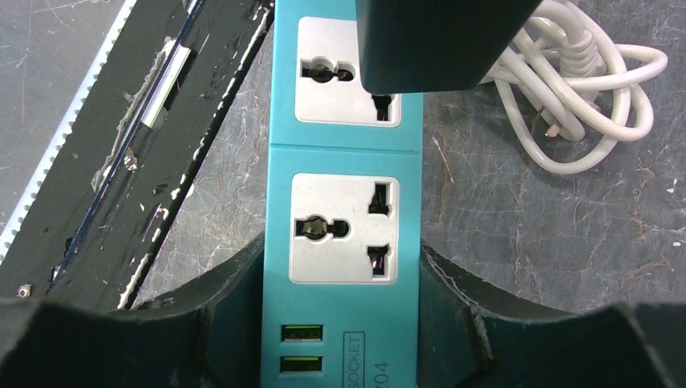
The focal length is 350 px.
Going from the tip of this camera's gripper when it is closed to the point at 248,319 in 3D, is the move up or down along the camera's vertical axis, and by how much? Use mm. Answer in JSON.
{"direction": "down", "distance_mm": 17}

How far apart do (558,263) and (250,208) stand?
0.663 feet

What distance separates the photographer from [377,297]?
108 mm

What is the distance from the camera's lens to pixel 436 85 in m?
0.071

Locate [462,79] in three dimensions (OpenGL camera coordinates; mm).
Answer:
(24, 23, -69)

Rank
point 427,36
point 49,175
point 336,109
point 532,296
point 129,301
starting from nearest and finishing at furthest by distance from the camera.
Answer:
point 427,36 → point 336,109 → point 532,296 → point 129,301 → point 49,175

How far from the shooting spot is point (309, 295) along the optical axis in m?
0.106

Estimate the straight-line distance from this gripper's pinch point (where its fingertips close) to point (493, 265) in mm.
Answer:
120

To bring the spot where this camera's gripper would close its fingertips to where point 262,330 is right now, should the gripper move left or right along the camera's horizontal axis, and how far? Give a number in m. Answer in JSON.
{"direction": "left", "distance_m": 0.022}

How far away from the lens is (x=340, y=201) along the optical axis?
0.347 feet

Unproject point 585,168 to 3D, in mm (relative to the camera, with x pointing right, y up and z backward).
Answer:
(137, 15, -195)

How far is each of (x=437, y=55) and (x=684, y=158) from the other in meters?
0.234

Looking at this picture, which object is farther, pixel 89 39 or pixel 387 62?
pixel 89 39

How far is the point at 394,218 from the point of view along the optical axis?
10.8 centimetres

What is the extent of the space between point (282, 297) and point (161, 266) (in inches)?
7.46

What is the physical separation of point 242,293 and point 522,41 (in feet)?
0.625

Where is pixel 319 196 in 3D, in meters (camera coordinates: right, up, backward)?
(-0.006, 0.000, -0.105)

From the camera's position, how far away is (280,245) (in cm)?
10.5

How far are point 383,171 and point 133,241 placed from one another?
0.767ft

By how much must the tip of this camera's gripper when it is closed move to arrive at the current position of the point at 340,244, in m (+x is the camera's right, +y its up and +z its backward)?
(0.001, 0.002, 0.043)

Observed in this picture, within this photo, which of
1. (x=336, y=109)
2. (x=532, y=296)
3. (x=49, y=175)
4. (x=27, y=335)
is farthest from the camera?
(x=49, y=175)

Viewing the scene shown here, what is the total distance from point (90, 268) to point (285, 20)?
26.1 centimetres

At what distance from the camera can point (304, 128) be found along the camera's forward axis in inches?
4.08

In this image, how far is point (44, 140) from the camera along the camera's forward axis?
286 mm

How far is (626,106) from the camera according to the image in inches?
7.04

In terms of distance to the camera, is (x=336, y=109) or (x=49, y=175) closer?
(x=336, y=109)
